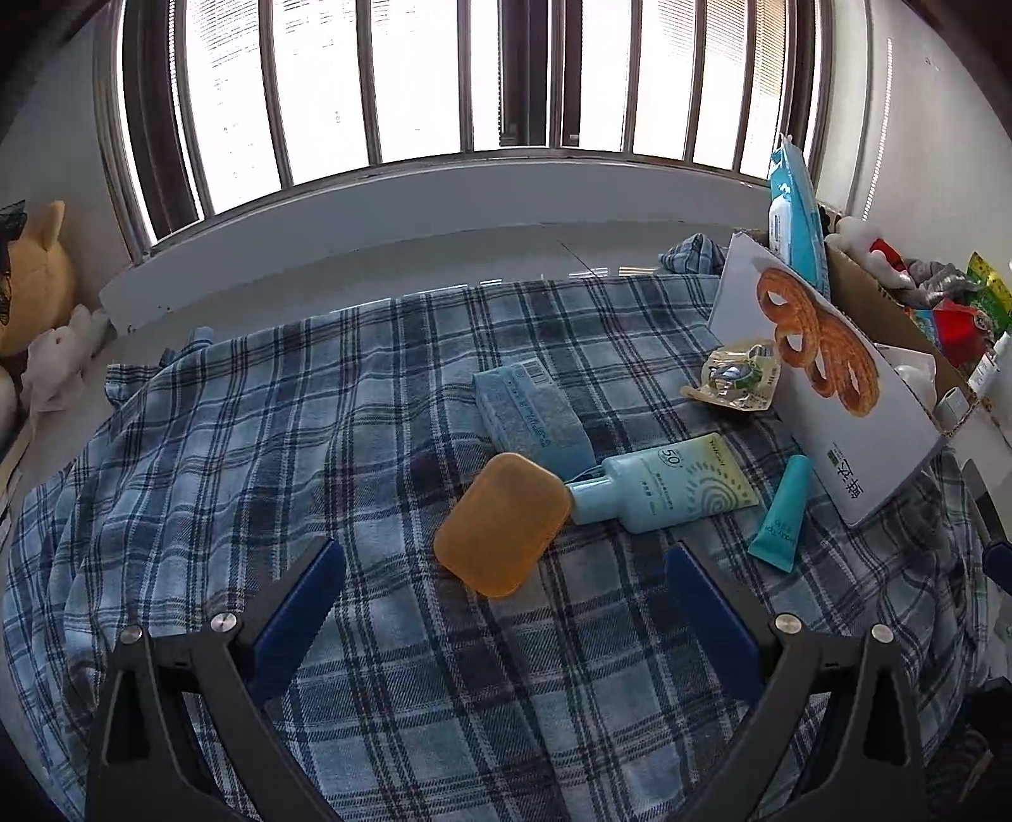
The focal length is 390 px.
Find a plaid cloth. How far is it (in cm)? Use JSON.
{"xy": [570, 697], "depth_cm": 12.4}
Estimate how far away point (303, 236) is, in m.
0.383
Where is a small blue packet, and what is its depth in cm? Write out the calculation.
Pixel: (529, 418)
Edge pixels: (492, 441), (569, 404)
Apparent span = √((569 − 492)² + (441 − 404)²) = 85 px
Physical span ≈ 4.6 cm
Distance = focal length × physical span / apparent span = 390 × 4.6 / 85 = 21.1 cm
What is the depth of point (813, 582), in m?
0.145
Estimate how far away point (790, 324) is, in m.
0.196
